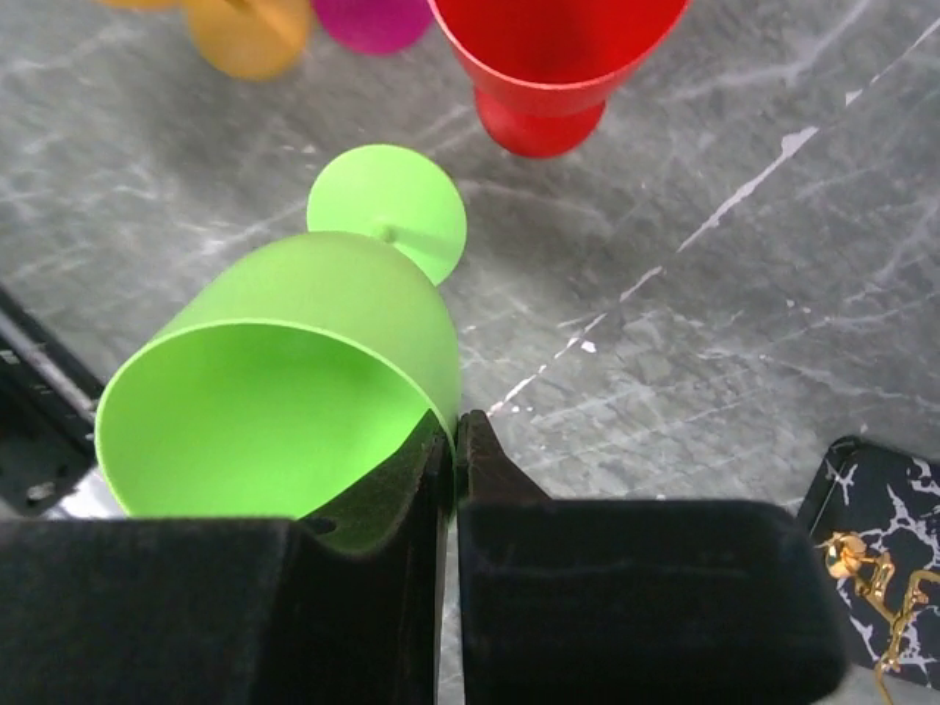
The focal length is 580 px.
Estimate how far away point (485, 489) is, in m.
0.091
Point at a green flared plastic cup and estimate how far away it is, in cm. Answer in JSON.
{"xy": [304, 363], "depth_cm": 19.0}
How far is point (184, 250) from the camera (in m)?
0.360
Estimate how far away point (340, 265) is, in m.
0.140
